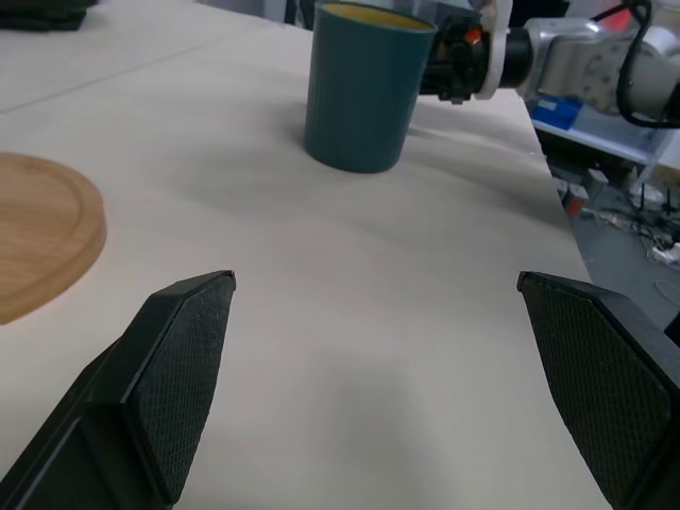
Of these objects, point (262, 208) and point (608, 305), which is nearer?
point (608, 305)

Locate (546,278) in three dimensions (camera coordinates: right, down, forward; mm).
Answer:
(44, 5, 88)

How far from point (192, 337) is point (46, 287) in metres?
0.125

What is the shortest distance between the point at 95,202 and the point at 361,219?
0.463 ft

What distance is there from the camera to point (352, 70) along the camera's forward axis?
0.264 meters

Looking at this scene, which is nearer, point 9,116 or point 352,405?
point 352,405

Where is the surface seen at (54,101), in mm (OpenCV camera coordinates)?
(-214, -116, 309)

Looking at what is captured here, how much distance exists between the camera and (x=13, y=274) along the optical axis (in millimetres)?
160

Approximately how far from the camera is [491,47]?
339 mm

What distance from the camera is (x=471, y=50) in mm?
341

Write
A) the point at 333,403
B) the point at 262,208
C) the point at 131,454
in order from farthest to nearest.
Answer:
the point at 262,208
the point at 333,403
the point at 131,454

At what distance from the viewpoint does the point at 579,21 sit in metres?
0.343

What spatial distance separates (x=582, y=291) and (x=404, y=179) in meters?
0.236

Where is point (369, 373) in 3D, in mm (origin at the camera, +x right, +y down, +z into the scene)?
(11, 45, 162)

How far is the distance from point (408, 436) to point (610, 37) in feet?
1.111

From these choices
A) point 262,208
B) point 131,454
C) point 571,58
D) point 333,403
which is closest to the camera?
point 131,454

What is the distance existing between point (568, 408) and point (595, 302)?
0.022 meters

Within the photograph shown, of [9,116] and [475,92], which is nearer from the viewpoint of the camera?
[9,116]

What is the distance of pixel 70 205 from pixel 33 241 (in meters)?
0.029

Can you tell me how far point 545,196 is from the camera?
328mm

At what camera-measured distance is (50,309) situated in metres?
0.164

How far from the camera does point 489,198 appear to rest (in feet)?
1.003

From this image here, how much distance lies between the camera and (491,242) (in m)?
0.259
